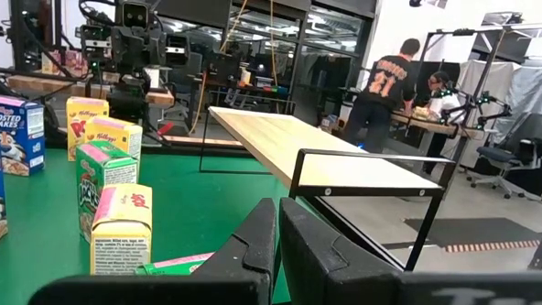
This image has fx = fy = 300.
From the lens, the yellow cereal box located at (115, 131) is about 44.8 centimetres away.
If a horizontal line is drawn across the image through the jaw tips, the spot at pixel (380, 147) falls above it.
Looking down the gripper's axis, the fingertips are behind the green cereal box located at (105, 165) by 19.9 centimetres.
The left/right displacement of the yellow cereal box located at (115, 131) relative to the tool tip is 21.8 centimetres to the left.
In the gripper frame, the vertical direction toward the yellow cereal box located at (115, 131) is down.
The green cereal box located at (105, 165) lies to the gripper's left.
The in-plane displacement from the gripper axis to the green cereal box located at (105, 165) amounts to 16.8 centimetres to the left and 5.8 centimetres down.
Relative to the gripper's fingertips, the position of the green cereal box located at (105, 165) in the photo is higher.
